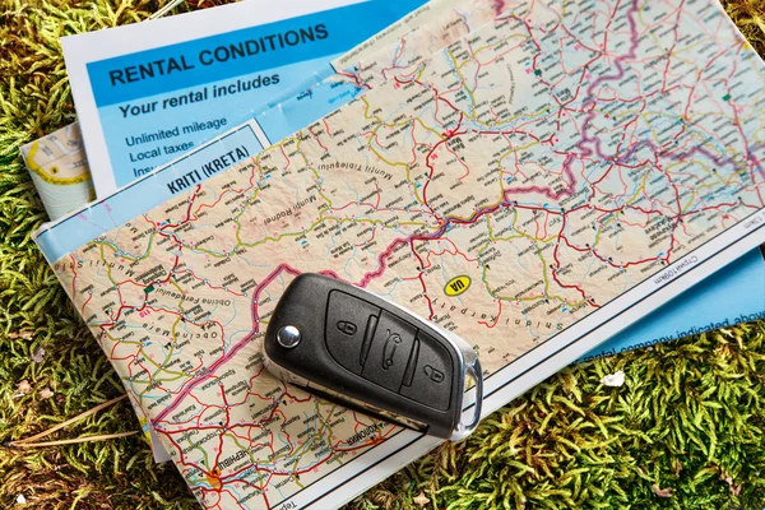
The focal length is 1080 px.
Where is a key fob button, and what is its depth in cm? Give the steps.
Pixel: (349, 329)
Opposite edges: (348, 295), (353, 372)
Apparent size = √((353 − 348)² + (372 − 295)²) = 77 px
Physical size ≈ 2.5 cm
Depth = focal length × physical size ÷ apparent size = 1080 × 2.5 ÷ 77 = 35.1 cm
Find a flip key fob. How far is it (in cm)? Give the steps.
Pixel: (372, 357)
Opposite edges: (276, 311), (480, 406)
Apparent size = √((480 − 276)² + (406 − 311)²) = 225 px
Physical size ≈ 7.4 cm
Depth = focal length × physical size ÷ apparent size = 1080 × 7.4 ÷ 225 = 35.5 cm
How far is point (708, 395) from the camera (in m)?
0.400
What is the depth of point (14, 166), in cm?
39.8
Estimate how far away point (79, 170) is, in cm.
39.4
